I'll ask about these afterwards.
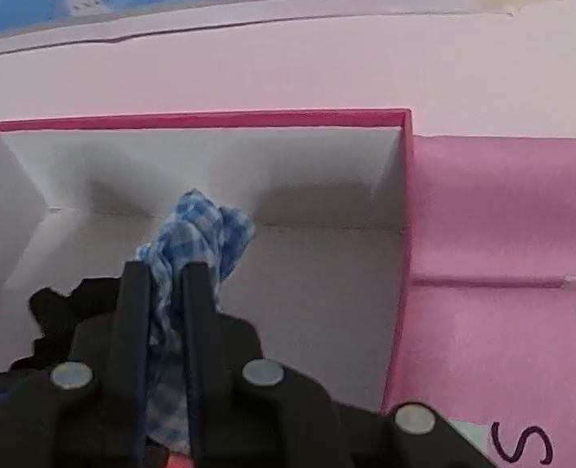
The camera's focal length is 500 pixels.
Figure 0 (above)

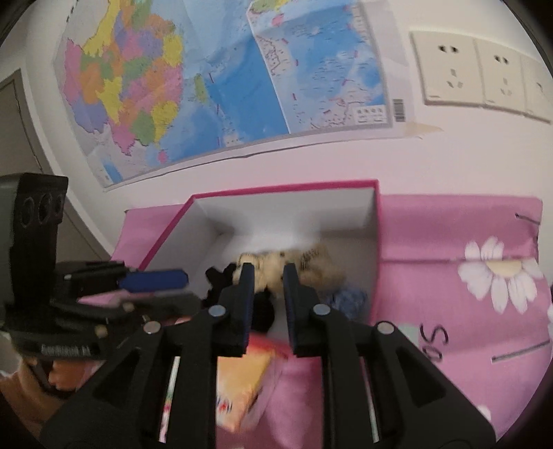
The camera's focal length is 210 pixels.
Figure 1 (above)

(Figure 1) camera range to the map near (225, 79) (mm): 240
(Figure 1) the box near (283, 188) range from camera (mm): 260
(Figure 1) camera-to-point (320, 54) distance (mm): 180
